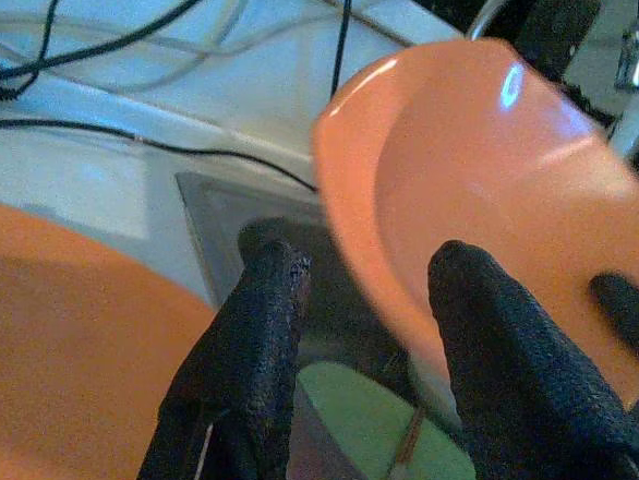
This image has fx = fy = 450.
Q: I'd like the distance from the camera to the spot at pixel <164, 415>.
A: 62 mm
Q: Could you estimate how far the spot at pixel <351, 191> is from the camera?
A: 175 mm
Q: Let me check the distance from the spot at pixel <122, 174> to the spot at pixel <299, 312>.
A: 342 mm
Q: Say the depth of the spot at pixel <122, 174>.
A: 375 mm
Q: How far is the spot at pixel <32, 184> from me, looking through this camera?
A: 301 mm
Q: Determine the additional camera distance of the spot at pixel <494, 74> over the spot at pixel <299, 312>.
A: 165 mm
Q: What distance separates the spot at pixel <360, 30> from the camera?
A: 483 mm
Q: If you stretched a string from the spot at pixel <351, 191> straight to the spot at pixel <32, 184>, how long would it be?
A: 243 mm
